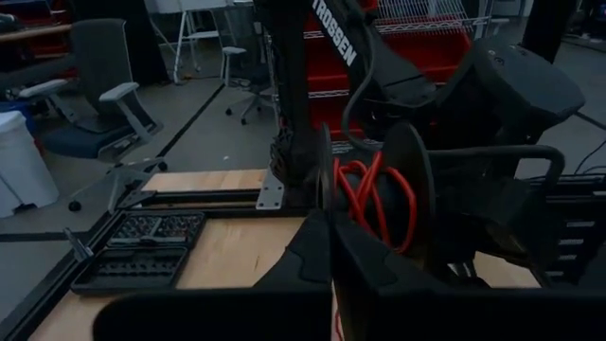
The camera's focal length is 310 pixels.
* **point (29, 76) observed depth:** 2.52 m
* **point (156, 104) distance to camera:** 3.80 m
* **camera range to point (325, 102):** 1.89 m
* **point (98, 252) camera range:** 0.53 m
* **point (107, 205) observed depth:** 2.02 m
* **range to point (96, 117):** 1.98 m
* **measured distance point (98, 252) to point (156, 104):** 3.72 m
